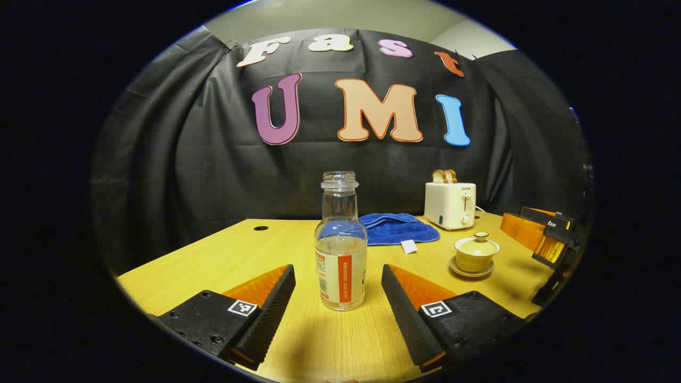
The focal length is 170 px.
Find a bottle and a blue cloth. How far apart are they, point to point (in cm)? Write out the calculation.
Bottle: at (339, 232), depth ≈ 15.9 cm
Blue cloth: at (391, 227), depth ≈ 44.9 cm
Gap across the image ≈ 15.6 cm
Depth gap = 44.9 - 15.9 = 29.0 cm
Distance = √(gap across the image² + depth gap²) = √(15.6² + 29.0²) = 32.9 cm
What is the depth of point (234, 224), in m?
0.58
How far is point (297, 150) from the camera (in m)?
0.59
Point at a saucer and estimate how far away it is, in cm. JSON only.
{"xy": [457, 270], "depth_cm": 19.8}
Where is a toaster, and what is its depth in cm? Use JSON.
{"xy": [450, 197], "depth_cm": 41.9}
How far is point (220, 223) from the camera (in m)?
0.61
